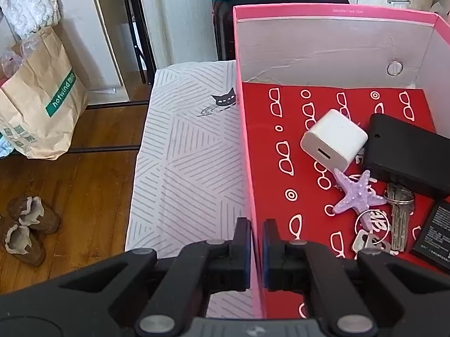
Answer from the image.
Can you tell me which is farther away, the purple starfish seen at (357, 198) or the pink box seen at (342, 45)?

The pink box

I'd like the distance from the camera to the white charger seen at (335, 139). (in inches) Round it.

10 inches

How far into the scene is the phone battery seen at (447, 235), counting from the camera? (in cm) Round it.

23 centimeters

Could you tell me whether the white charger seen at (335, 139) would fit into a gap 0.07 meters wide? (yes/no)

Yes

